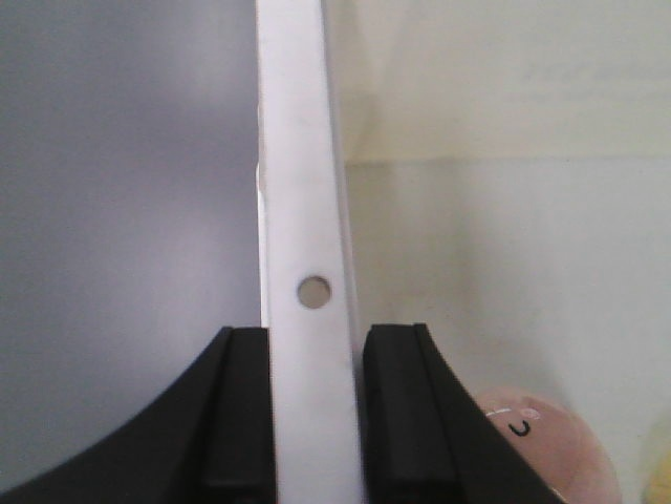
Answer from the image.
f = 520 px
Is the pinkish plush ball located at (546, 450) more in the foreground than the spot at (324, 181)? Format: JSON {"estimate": false}
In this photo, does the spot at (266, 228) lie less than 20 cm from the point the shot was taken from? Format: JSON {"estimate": true}
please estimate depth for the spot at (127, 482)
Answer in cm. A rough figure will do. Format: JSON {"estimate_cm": 6}
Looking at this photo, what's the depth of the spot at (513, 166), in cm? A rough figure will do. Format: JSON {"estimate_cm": 36}
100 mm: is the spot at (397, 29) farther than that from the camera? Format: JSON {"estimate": true}
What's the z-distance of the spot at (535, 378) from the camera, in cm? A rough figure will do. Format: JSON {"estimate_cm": 32}
